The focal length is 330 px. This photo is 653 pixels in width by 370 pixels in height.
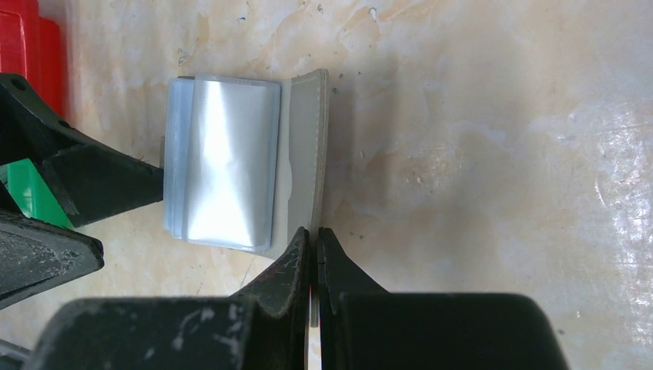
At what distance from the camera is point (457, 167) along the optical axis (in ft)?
0.474

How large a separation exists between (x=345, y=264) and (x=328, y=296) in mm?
23

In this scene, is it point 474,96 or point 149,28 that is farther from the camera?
point 149,28

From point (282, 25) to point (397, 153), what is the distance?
96mm

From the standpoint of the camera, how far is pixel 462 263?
14.8 centimetres

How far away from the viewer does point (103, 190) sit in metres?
0.208

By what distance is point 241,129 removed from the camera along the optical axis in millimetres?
177

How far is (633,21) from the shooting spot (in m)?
0.111

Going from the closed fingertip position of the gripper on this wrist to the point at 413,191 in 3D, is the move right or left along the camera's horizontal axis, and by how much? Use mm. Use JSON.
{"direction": "right", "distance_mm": 44}

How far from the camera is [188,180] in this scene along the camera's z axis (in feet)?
0.623

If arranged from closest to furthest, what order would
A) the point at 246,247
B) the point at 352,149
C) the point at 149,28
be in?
the point at 352,149
the point at 246,247
the point at 149,28

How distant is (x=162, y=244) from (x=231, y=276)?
0.244 feet

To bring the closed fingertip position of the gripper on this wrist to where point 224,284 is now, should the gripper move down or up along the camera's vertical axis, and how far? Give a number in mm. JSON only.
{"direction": "down", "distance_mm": 46}

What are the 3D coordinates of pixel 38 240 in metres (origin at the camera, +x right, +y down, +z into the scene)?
(-0.106, 0.020, 0.120)

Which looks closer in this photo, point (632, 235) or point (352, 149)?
point (632, 235)

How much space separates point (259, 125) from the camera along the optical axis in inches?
6.93

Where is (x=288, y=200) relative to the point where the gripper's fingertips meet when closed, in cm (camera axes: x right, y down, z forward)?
(-1.7, -1.3, 3.0)

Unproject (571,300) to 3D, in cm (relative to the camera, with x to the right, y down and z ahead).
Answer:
(9.6, 4.4, 12.9)

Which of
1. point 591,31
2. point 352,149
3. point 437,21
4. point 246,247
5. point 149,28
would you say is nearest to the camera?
point 591,31

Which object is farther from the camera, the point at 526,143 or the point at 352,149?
the point at 352,149

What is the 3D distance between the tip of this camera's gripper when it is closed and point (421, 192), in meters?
0.051

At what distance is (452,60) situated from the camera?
14.1cm

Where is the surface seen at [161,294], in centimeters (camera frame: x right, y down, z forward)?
(-13.4, 8.7, 26.8)

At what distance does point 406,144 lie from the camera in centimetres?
15.5

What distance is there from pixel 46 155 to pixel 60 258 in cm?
11.3

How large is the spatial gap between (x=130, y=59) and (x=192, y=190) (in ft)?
0.463
